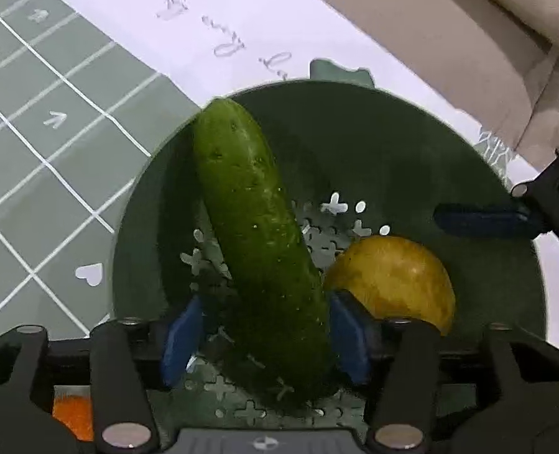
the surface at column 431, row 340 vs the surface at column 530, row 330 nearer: The surface at column 431, row 340.
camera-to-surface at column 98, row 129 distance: 268 mm.
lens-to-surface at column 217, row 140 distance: 181 mm.
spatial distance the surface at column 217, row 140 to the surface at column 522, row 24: 419 mm.
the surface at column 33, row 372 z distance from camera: 75 mm.
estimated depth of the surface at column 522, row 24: 421 mm.
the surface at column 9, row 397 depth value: 64 mm.
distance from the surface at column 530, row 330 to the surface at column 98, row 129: 267 mm.
